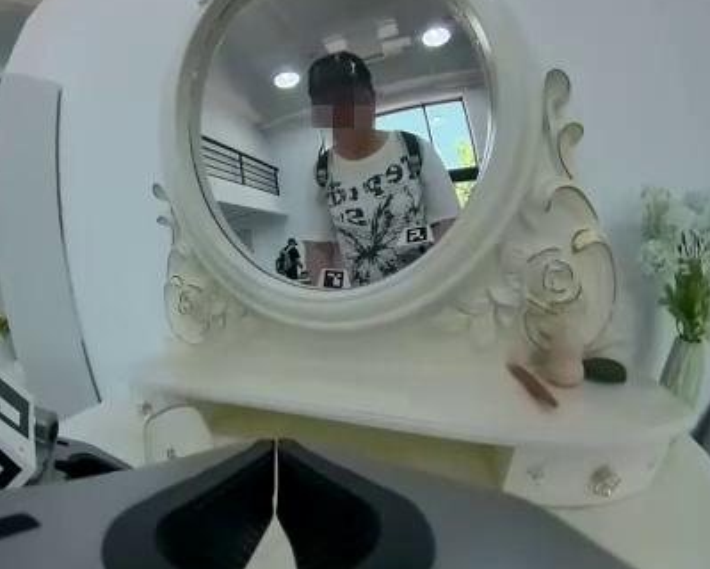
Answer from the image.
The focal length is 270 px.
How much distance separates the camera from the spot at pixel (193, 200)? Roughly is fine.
About 37 cm

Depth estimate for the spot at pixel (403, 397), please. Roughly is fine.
About 26 cm

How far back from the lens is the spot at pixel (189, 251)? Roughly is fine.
About 38 cm

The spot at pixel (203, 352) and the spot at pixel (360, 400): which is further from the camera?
The spot at pixel (203, 352)

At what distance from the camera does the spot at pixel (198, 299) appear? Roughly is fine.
About 39 cm

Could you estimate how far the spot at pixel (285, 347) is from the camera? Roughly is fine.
About 36 cm

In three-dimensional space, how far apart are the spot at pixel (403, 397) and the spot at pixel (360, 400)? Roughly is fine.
About 4 cm

